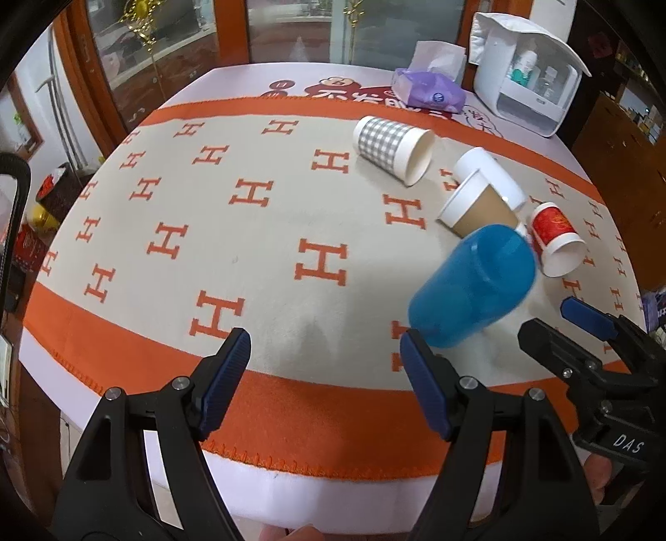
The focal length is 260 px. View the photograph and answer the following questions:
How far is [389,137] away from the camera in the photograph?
0.262m

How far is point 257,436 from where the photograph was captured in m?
0.161

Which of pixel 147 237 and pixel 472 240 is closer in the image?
pixel 472 240

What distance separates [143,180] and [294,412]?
37.0 centimetres

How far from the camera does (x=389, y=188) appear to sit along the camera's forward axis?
0.296 meters

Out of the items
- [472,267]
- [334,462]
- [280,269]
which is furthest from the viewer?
[280,269]

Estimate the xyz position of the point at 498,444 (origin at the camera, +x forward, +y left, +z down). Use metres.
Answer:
(0.150, -0.159, 0.168)

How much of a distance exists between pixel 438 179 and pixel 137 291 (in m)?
0.391

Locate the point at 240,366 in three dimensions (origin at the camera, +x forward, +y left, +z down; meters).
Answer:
(0.101, 0.038, 0.045)

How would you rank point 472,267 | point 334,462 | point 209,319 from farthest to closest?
point 209,319
point 334,462
point 472,267

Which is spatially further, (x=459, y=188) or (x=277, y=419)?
(x=459, y=188)

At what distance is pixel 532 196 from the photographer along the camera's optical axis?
1.043ft

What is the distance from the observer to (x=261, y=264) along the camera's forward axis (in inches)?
9.34

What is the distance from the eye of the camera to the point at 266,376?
187 millimetres

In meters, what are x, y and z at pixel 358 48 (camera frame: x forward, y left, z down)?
(0.550, -0.093, -0.633)

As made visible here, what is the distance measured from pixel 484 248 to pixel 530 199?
0.318 m

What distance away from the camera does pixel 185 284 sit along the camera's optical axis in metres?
0.223

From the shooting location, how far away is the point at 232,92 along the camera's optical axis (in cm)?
44.9

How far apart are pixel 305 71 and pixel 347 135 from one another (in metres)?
0.356

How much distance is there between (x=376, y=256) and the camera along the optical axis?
0.247 meters

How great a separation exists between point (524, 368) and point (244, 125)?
50.9 centimetres

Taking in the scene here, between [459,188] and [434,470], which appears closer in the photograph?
[434,470]

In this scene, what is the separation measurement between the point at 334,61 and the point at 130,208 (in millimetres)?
691
